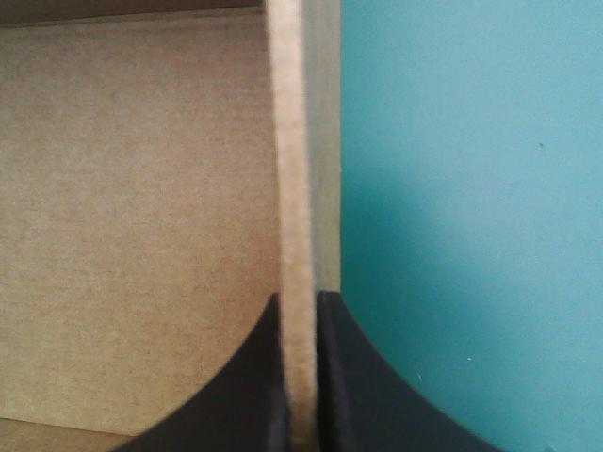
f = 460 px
What distance is the surface at x=186, y=185 from the camera at? I need it in millimeters. Return JSON. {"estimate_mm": 187}
Please tell me the depth of the surface at x=144, y=165 as seen from the camera. I need it in millimeters. Return JSON. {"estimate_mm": 188}
dist the surface at x=461, y=86 to the surface at x=499, y=263? I need it in millimeters. Return JSON. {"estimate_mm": 117}
